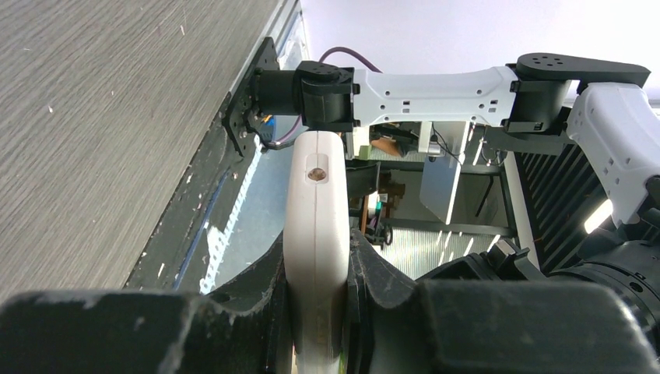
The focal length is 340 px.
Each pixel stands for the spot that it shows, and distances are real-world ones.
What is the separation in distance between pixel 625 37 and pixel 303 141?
2.737 feet

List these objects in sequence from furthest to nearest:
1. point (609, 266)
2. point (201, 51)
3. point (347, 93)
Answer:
point (347, 93) → point (201, 51) → point (609, 266)

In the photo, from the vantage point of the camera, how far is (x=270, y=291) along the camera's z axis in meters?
0.074

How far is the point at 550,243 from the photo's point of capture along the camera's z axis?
363.5cm

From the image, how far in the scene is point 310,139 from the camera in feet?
0.340

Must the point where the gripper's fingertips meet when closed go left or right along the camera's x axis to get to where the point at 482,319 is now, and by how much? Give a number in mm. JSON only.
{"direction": "right", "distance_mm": 18}

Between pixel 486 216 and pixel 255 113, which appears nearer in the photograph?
pixel 255 113

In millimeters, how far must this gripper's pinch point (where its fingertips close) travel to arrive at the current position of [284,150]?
504

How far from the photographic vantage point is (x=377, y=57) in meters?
0.749

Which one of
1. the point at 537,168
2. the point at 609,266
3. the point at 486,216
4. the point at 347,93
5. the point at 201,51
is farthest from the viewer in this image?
the point at 486,216

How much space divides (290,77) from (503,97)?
0.881ft

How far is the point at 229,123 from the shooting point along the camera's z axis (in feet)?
1.327

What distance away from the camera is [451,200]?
3.360 feet

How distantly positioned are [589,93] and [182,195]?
0.438 meters

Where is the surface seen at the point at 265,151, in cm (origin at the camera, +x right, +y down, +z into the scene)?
(-10.3, -5.8, 54.0)

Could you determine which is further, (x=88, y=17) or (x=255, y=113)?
(x=255, y=113)

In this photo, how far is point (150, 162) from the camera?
0.939 feet

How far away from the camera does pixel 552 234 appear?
3.636 metres

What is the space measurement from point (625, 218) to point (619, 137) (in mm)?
81

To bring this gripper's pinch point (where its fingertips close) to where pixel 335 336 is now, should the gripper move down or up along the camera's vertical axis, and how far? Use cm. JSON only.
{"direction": "down", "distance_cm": 2.3}

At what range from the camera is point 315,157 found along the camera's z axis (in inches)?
3.86

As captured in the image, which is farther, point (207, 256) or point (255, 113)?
point (255, 113)

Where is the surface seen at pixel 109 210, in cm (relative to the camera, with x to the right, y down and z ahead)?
(-16.3, 1.7, 24.5)

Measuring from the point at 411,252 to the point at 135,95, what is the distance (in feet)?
13.974

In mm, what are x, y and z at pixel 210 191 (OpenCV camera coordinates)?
(-137, 4, 386)

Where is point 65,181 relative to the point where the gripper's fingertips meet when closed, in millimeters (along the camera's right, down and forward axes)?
(-165, -22, 62)

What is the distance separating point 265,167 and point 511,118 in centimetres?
36.1
